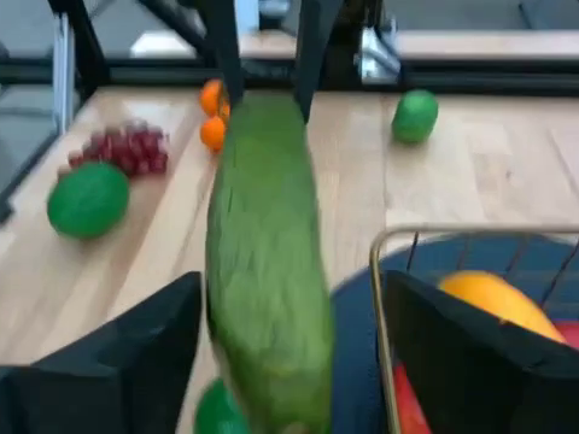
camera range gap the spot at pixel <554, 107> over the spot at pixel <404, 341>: 0.409 m
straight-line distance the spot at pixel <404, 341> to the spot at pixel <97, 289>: 0.322 m
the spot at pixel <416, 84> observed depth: 0.522 m
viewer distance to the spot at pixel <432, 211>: 0.396 m
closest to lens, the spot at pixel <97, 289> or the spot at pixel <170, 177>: The spot at pixel <97, 289>
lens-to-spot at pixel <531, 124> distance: 0.482 m
